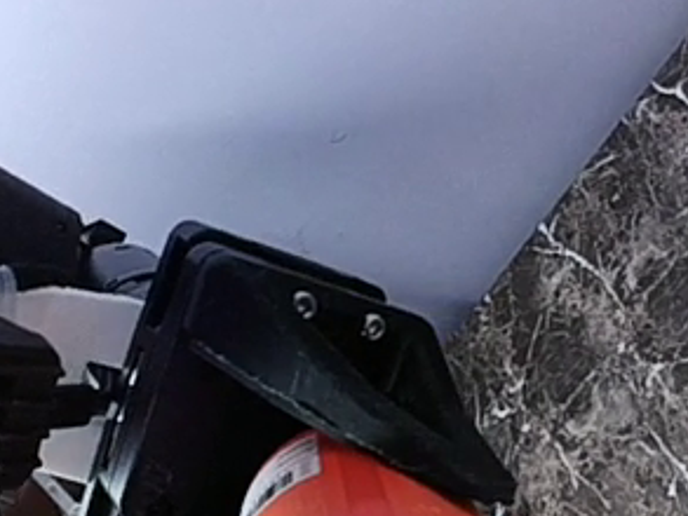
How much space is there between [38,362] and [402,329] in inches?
3.42

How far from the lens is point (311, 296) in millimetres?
182

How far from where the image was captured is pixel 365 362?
0.619 feet

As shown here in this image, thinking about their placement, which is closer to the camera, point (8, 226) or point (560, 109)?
point (8, 226)

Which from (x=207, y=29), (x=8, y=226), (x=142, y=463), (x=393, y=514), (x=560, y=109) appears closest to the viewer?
(x=393, y=514)

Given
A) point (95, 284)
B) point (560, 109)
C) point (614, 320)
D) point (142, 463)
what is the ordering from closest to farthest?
1. point (142, 463)
2. point (95, 284)
3. point (614, 320)
4. point (560, 109)

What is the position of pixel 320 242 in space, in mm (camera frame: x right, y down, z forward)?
(-21, -14, 737)

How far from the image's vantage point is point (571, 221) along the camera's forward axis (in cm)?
66.3

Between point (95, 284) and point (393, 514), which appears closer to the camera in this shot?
point (393, 514)

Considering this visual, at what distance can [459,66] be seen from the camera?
671 millimetres

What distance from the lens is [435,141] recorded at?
2.300 ft

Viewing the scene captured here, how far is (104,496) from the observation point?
19.8 cm

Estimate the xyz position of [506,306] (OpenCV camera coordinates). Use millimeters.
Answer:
(143, 42, 699)

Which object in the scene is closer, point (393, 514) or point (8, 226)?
point (393, 514)

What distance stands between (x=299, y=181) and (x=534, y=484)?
329 millimetres

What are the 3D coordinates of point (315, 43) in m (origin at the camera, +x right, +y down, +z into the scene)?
(-0.025, -0.177, 0.651)

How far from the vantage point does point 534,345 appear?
63.5cm

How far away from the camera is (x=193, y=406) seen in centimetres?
18.3

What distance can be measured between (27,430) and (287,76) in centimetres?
53.8

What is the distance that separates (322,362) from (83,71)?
0.558 metres

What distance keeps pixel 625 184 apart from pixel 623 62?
0.131 m

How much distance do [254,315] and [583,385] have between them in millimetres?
445

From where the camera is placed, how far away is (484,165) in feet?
2.342
